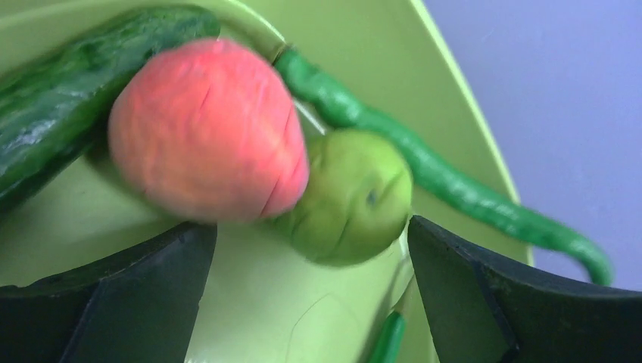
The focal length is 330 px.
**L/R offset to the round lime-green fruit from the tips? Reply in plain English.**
The side-to-side move that centers the gripper on the round lime-green fruit is 0.014 meters to the right.

